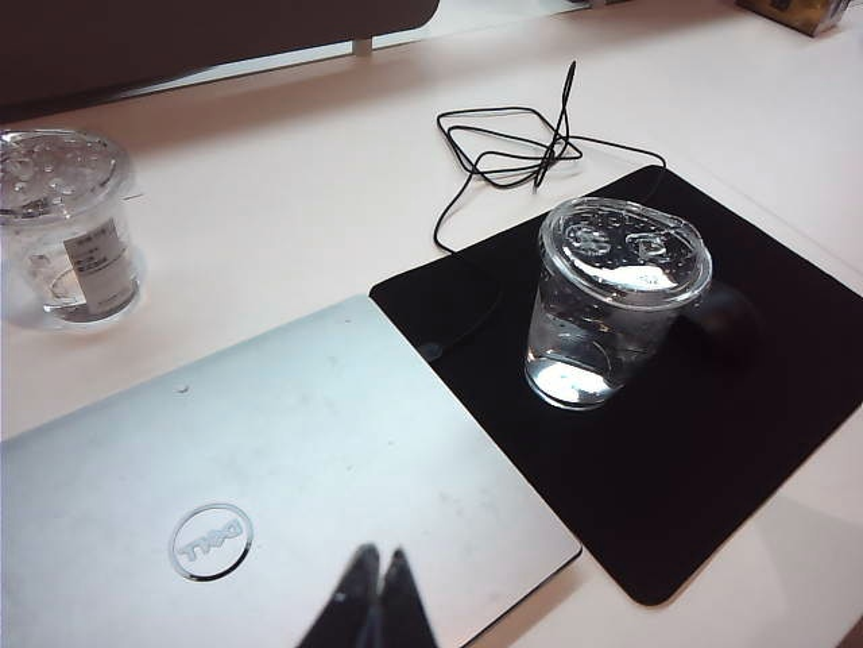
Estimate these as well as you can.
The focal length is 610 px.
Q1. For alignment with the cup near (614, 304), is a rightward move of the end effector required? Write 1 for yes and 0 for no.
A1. 1

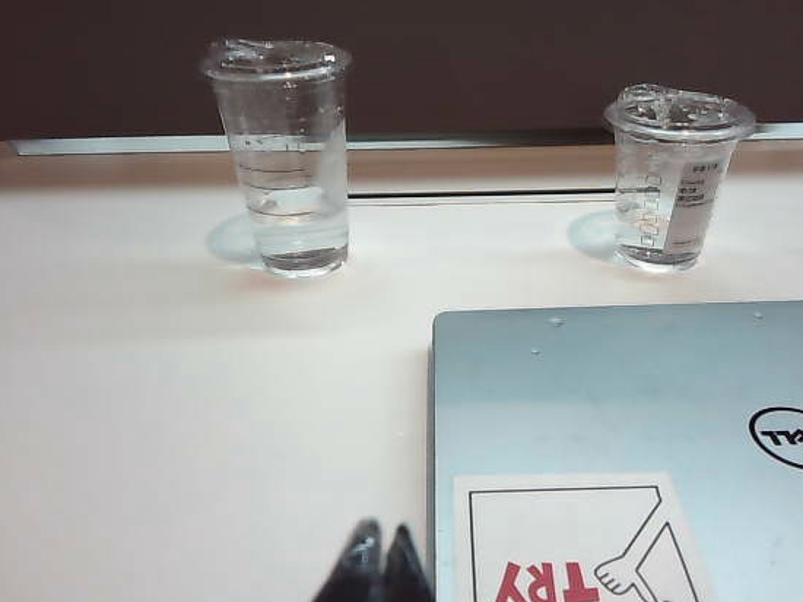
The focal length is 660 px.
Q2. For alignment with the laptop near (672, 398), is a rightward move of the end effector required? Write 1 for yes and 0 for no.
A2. 1

